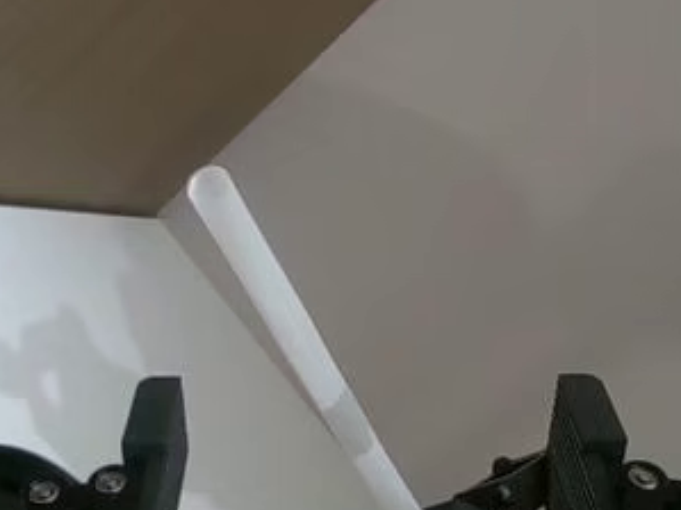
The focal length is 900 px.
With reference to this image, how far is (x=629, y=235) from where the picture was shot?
0.728 m

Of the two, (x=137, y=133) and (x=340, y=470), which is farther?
(x=340, y=470)

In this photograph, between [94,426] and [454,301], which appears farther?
[454,301]

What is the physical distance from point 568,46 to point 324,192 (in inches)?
9.59

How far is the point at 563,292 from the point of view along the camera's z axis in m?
0.747

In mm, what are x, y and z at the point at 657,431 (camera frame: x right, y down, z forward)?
(258, 143, 733)

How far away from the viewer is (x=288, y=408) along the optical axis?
761 millimetres

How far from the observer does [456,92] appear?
76.3 cm

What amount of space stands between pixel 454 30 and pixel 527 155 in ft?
0.407

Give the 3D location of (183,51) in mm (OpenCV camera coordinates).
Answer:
(-109, -142, 618)

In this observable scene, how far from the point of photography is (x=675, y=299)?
0.722m

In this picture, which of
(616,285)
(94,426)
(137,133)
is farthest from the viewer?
(616,285)

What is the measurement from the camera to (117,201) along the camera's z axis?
0.761m

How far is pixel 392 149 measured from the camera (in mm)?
783

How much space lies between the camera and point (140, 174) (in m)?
0.748

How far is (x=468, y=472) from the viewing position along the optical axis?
2.570 feet

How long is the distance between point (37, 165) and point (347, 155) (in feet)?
0.933

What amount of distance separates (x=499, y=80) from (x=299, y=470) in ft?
1.171

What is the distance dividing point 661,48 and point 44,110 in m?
0.473

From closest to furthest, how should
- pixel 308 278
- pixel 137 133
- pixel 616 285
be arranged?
pixel 137 133 < pixel 616 285 < pixel 308 278

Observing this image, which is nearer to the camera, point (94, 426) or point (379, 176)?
point (94, 426)

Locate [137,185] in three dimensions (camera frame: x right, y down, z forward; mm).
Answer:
(-173, -60, 763)

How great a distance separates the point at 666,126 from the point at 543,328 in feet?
0.632
